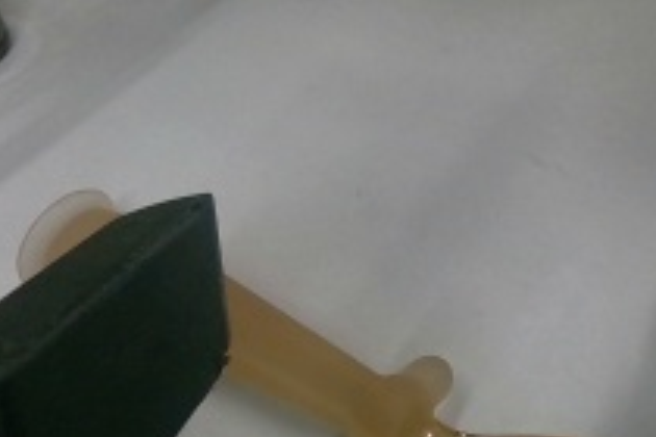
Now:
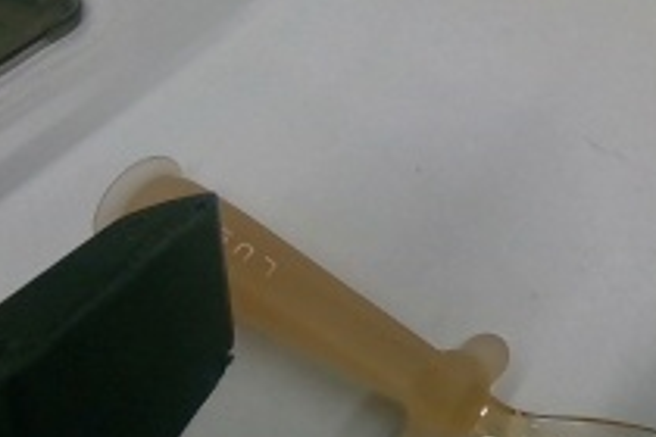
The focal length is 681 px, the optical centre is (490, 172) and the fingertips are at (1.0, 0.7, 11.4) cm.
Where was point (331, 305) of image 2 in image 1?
[267, 335]
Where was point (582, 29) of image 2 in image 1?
[522, 46]
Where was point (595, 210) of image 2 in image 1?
[538, 226]
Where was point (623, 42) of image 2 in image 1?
[563, 57]
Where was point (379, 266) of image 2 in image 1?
[318, 293]
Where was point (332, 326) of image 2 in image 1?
[269, 355]
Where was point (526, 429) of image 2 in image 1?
out of view
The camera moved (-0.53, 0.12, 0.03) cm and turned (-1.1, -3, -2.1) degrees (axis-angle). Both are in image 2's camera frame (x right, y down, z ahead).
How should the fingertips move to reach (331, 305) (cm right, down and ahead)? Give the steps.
Match in image 1: (267, 335)
Lens distortion: small
Without the rotation = (267, 335) rotated by (1.1, 3, 2.1) degrees = (301, 311)
Disparity in x = 301 - 331 = -30 px
Pixels from centre = 301 - 490 = -189 px
Depth = (focal length * move right - pixels from centre * move ahead) / disparity = (681 * (-0.53) - (-189) * 0.03) / (-30) = (-360.93 - (-5.67)) / (-30) = -355.26 / (-30) = 11.8 cm
Right of the camera = (x - centre x) * depth / focal length = (331 - 490) * 11.8 / 681 = -2.8 cm
Down from the camera = (y - centre y) * depth / focal length = (305 - 172) * 11.8 / 681 = 2.3 cm
From the fingertips = (right, down, depth) - fingertips = (-2.8, 2.3, 11.8) - (1.0, 0.7, 11.4) = (-3.8, 1.6, 0.4) cm
Would the fingertips close on that exact spot? maybe
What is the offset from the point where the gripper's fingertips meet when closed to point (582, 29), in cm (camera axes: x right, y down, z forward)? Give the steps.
Match in image 1: (522, 46)
Lens distortion: small
Without the rotation = (522, 46) rotated by (1.1, 3, 2.1) degrees = (563, 34)
Disparity in x = 563 - 582 = -19 px
Pixels from centre = 563 - 490 = 73 px
Depth = (focal length * move right - pixels from centre * move ahead) / disparity = (681 * (-0.53) - 73 * 0.03) / (-19) = (-360.93 - 2.19) / (-19) = -363.12 / (-19) = 19.1 cm
Right of the camera = (x - centre x) * depth / focal length = (582 - 490) * 19.1 / 681 = 2.6 cm
Down from the camera = (y - centre y) * depth / focal length = (29 - 172) * 19.1 / 681 = -4.0 cm
From the fingertips = (right, down, depth) - fingertips = (2.6, -4.0, 19.1) - (1.0, 0.7, 11.4) = (1.6, -4.7, 7.7) cm
Would the fingertips close on that exact spot? no
